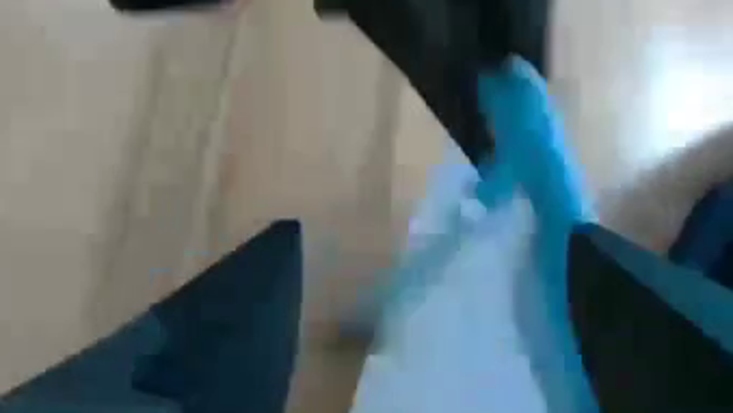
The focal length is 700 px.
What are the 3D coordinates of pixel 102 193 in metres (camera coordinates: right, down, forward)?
(-0.122, -0.007, 0.330)

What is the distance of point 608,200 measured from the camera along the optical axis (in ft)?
1.522

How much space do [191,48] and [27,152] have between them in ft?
0.327

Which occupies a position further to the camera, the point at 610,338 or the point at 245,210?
the point at 245,210

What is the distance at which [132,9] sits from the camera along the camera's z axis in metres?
0.205

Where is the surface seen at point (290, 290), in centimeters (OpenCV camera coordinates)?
(-1.0, 1.1, 9.5)

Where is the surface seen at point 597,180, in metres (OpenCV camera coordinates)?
(0.156, -0.018, 0.466)

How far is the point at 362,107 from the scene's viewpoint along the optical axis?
0.409 meters

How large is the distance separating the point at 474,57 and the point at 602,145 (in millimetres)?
321

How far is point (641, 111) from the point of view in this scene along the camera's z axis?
0.512 meters

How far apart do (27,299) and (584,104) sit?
36.8cm

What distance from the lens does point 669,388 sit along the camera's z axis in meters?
0.079

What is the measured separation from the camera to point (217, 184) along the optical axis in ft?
1.166

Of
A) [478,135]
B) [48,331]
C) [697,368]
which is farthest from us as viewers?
[48,331]

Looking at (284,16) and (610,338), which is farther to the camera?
(284,16)

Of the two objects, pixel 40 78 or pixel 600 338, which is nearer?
pixel 600 338

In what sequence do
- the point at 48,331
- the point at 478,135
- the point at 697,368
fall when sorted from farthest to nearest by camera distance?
the point at 48,331
the point at 478,135
the point at 697,368

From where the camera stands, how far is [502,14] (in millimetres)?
189

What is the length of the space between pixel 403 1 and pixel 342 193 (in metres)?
0.211

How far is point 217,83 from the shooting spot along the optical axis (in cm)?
37.4

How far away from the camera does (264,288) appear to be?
0.268 ft

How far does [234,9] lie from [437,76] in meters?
0.239

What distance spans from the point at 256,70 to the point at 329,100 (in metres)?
0.045
